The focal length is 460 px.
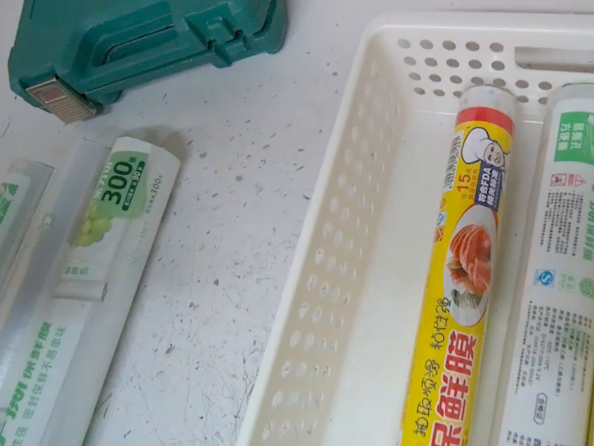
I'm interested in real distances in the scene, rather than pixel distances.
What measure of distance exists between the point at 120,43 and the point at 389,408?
0.389 metres

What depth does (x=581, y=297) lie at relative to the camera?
0.700 feet

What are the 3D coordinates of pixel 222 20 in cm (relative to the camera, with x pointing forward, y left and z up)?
(40.3, 5.5, 15.5)

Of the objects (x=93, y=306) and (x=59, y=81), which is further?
(x=59, y=81)

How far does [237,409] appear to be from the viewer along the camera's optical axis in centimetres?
33.6

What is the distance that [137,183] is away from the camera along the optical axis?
395 mm

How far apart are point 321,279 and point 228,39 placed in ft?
0.770

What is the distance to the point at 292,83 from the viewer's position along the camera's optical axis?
0.415 meters

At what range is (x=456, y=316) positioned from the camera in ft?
0.818

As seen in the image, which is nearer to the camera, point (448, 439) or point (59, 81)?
point (448, 439)

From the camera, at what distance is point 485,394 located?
10.20 inches

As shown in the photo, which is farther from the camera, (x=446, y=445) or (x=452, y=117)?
(x=452, y=117)

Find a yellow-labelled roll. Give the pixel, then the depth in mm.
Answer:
[454, 318], 249 mm

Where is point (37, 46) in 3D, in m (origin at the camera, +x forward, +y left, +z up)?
(0.478, 0.221, 0.147)

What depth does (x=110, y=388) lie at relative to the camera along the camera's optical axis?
0.390 metres

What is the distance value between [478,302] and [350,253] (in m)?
0.087

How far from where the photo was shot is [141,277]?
414mm

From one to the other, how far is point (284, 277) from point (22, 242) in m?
0.212
